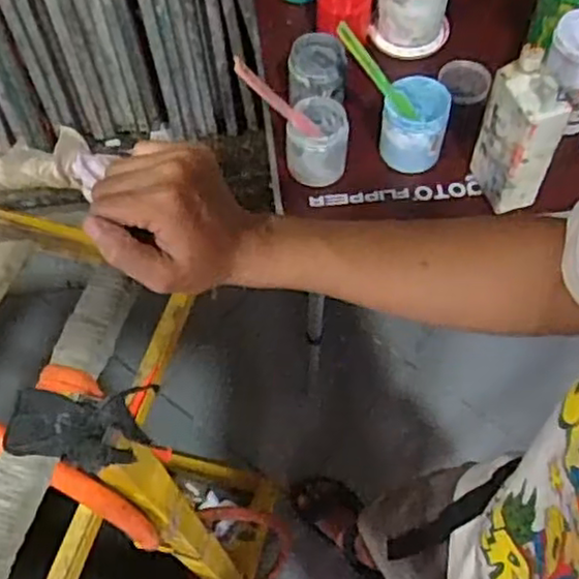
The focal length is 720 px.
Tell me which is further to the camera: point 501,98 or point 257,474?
point 257,474

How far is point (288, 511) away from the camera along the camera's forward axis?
4.737ft

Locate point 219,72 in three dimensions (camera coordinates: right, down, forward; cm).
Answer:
(-15.8, -49.3, 165.1)

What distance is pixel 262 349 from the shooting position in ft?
5.038

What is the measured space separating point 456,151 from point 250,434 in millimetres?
748

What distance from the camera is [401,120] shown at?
984mm

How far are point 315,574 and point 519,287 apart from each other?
3.366 ft

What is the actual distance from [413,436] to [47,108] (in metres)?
1.118

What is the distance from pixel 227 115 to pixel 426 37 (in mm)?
734

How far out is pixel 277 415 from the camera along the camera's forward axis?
154.6 cm

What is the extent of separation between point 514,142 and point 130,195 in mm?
605

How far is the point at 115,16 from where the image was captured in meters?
1.519

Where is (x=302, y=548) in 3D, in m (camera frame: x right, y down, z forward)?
(0.025, 0.497, 1.366)

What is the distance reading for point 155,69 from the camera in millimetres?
1678

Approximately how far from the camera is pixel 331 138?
3.193 feet

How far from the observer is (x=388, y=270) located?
50.0 centimetres

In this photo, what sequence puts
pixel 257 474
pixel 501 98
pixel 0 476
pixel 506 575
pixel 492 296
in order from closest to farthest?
pixel 0 476 < pixel 506 575 < pixel 492 296 < pixel 501 98 < pixel 257 474

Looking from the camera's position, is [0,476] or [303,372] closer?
[0,476]

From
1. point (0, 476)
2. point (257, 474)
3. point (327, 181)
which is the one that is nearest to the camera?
point (0, 476)

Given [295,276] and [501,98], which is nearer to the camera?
[295,276]

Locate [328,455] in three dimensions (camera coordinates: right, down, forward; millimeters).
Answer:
(83, 356, 1528)

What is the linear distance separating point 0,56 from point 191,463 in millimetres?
921

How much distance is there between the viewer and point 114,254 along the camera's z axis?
44.5 centimetres
